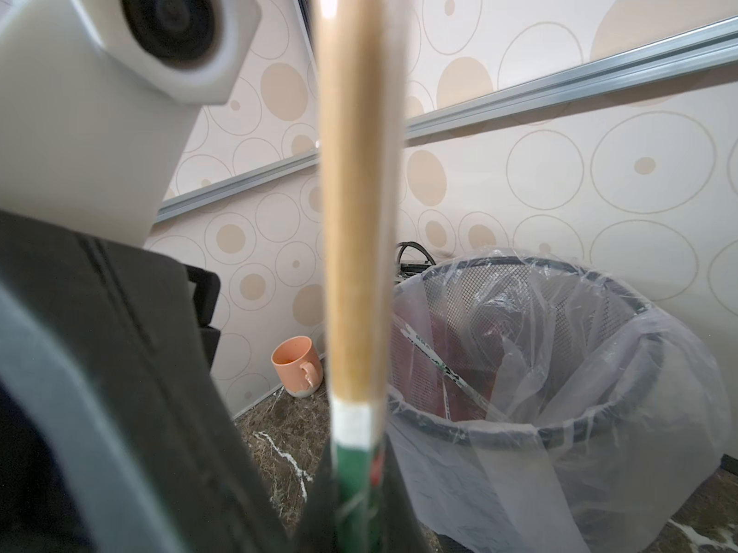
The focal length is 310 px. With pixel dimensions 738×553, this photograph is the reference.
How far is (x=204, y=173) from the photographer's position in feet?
1.955

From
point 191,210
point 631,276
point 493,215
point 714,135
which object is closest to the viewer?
point 714,135

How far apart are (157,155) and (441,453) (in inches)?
8.39

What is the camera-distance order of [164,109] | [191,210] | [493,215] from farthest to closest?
[191,210]
[493,215]
[164,109]

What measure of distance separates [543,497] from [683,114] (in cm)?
35.7

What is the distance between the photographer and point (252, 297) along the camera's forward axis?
69.7 centimetres

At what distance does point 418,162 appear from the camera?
610 millimetres

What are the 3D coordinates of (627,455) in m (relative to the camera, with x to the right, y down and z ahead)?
(0.151, 0.098, 0.187)

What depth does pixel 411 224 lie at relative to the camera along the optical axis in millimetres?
713

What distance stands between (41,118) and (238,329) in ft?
2.230

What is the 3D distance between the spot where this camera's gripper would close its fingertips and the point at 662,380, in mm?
204

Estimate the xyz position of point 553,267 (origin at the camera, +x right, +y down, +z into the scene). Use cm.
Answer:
(18.8, -0.9, 32.4)

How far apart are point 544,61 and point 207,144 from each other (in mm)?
567

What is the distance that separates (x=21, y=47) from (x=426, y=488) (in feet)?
0.976

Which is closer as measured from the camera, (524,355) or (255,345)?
(524,355)

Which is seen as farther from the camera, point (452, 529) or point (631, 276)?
point (631, 276)

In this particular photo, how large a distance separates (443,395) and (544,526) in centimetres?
14.8

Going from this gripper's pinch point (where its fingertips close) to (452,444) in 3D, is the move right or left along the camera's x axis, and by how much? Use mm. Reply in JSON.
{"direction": "right", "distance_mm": 54}

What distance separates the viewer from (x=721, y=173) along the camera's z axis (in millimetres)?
309

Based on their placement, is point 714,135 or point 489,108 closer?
point 714,135

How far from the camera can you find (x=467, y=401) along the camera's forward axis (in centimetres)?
34.1

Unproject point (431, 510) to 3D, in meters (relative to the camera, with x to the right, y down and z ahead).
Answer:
(0.053, 0.186, 0.266)

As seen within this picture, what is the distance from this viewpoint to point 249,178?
0.622 metres

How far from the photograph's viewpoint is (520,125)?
43.3cm

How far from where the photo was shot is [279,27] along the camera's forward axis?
627 mm

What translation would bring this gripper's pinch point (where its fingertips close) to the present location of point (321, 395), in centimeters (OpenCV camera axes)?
(-9.8, 18.2, 54.9)

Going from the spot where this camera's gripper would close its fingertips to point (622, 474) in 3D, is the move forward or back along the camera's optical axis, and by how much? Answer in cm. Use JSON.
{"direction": "forward", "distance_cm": 9.7}
